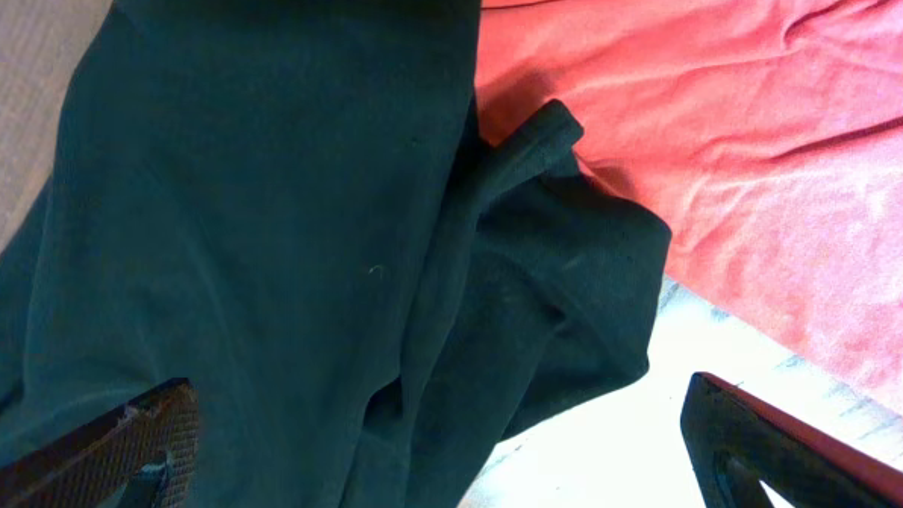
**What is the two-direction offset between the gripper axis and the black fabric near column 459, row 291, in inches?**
0.4 inches right, then 1.7 inches down.

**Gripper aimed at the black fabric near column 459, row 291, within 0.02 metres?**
No.

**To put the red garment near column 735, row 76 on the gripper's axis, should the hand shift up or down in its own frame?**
Up.

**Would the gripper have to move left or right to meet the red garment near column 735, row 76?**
Right.

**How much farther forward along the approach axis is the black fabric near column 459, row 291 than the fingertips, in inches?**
Approximately 4.6 inches.

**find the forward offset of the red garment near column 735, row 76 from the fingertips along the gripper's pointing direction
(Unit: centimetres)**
Approximately 14.0 centimetres.

